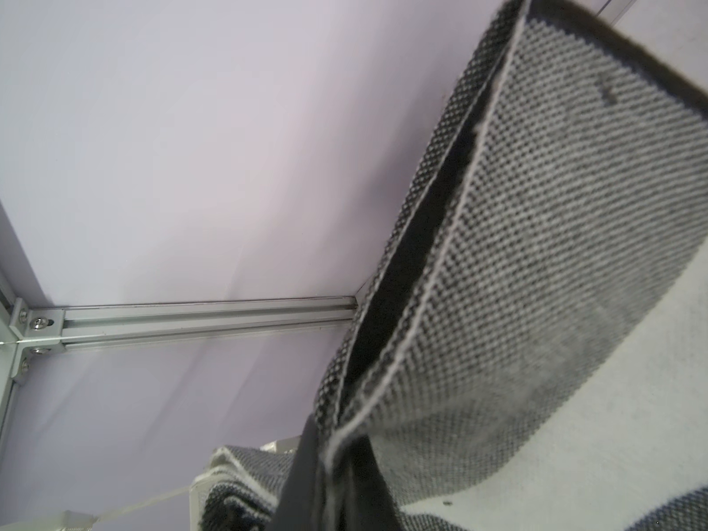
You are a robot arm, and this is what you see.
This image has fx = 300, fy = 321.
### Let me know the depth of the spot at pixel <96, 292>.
roughly 30 cm

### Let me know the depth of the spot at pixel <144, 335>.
roughly 33 cm

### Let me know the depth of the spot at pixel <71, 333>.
roughly 29 cm

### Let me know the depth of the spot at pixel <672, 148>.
roughly 8 cm

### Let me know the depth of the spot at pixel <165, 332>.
roughly 34 cm

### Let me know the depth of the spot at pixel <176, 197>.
roughly 24 cm

